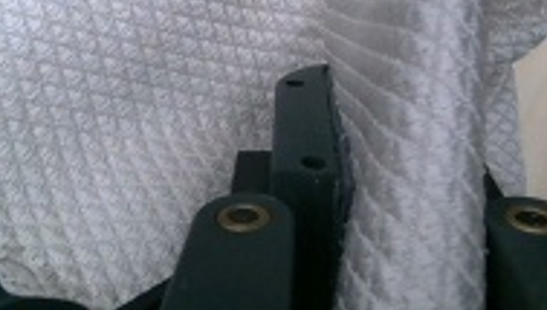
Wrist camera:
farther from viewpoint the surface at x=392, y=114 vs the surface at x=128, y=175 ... The surface at x=128, y=175.
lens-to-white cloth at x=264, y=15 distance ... 15.3 centimeters.
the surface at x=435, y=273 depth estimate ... 7.0 centimeters.
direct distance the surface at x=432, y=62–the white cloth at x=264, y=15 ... 8.0 centimeters.
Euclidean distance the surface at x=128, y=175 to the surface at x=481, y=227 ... 9.4 centimeters.
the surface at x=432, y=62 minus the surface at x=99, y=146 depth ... -6.6 centimeters.
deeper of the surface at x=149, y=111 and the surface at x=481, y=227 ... The surface at x=149, y=111.
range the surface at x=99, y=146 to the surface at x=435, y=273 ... 9.6 centimeters.
